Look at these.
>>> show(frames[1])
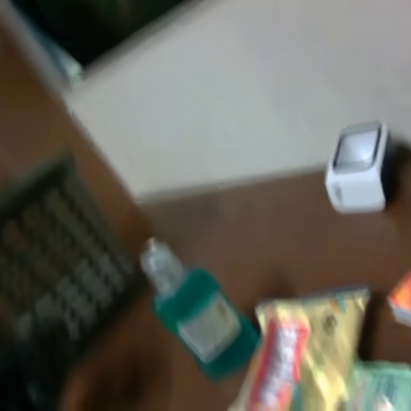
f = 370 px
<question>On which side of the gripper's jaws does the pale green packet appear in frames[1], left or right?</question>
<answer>right</answer>
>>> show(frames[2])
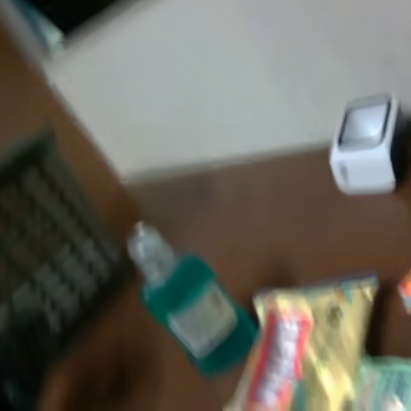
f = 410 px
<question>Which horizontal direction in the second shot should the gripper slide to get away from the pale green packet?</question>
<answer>left</answer>
